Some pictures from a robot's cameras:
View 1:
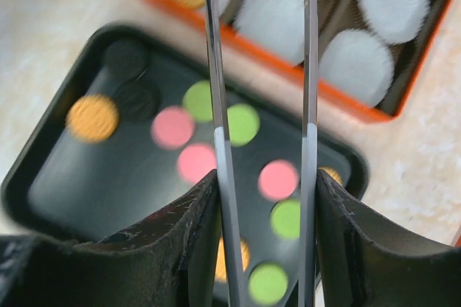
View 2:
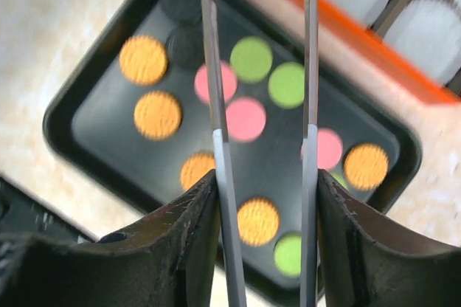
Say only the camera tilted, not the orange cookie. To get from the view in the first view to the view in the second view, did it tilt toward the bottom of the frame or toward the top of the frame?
toward the bottom of the frame
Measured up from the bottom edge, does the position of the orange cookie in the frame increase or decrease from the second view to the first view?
decrease
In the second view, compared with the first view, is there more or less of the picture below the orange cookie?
more
